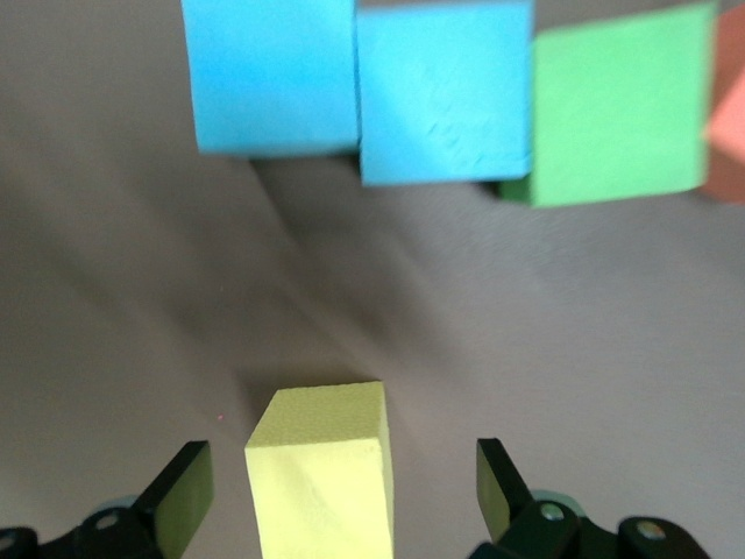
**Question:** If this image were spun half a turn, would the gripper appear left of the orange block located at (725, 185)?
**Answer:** no

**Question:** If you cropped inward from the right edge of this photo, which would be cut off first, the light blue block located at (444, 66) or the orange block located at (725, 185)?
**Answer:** the orange block

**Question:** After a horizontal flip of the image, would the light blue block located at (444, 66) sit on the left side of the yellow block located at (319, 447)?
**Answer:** yes

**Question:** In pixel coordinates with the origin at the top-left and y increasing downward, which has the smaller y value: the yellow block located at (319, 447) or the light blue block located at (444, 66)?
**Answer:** the light blue block

